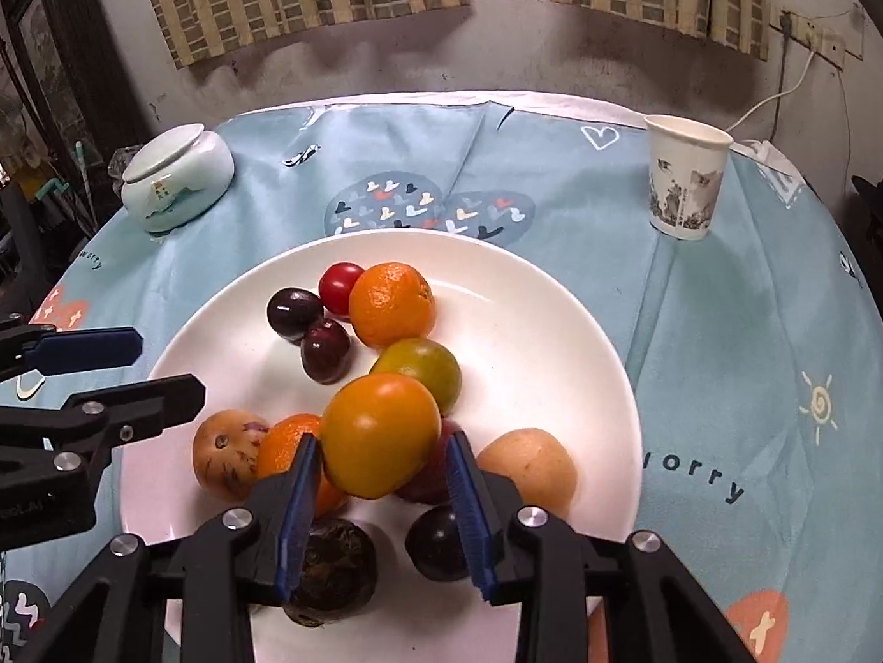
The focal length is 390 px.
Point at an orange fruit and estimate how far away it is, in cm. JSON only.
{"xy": [392, 298], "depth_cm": 18.6}
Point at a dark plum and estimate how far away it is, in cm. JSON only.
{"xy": [293, 309], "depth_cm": 20.7}
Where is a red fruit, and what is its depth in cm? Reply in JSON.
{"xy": [339, 277], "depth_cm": 21.7}
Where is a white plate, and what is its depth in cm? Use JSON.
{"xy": [428, 649], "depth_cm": 12.1}
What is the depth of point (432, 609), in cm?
13.4
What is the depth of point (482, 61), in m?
0.722
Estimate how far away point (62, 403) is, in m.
0.253
